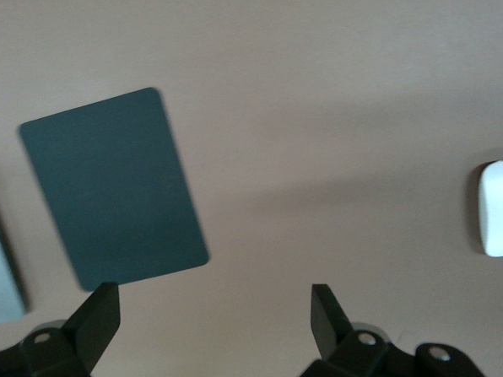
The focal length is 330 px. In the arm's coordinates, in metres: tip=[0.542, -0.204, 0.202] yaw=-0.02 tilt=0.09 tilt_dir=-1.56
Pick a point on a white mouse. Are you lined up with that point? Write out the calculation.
White mouse: at (490, 185)
Spot straight below the gripper: (225, 200)
Error right in the picture ≈ 0.285 m
Error up in the picture ≈ 0.017 m
Picture right, in the arm's axes = (cos(yaw), sin(yaw)) = (cos(-0.02), sin(-0.02)) = (1.000, -0.020)
Picture up, in the arm's axes = (-sin(yaw), cos(yaw)) = (0.020, 1.000)
Move = error right × picture right + error up × picture up = 0.285 × (1.000, -0.020) + 0.017 × (0.020, 1.000) = (0.285, 0.011) m
New position = tip + move = (0.542, -0.204) + (0.285, 0.011) = (0.827, -0.193) m
Distance to move = √(0.285² + 0.011²) = 0.285 m
Lined up (within 0.02 m)? 0.285 ≥ 0.02, so no
